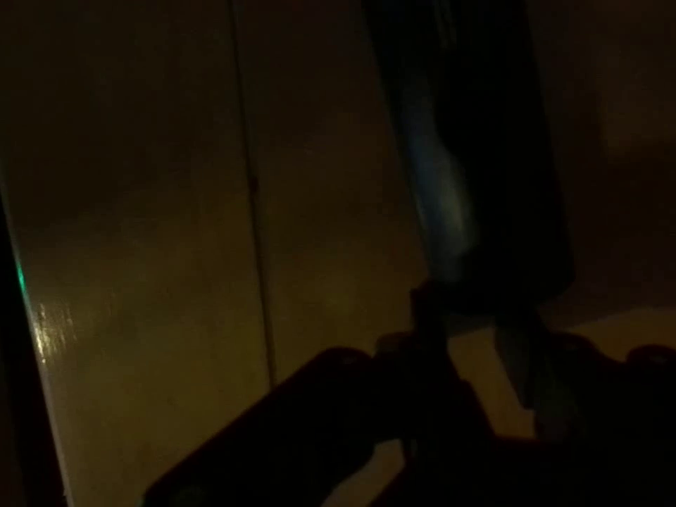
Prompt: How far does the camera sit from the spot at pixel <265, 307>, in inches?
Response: 6.7

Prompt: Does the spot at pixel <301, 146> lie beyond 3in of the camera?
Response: yes

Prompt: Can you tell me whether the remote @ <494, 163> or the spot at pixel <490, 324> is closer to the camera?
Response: remote @ <494, 163>

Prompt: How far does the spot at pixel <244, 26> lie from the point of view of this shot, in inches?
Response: 5.9

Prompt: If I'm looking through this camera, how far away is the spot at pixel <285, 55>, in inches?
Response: 5.9

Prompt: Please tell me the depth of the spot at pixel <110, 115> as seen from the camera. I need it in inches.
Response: 6.3

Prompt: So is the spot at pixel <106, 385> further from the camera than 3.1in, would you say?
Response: yes

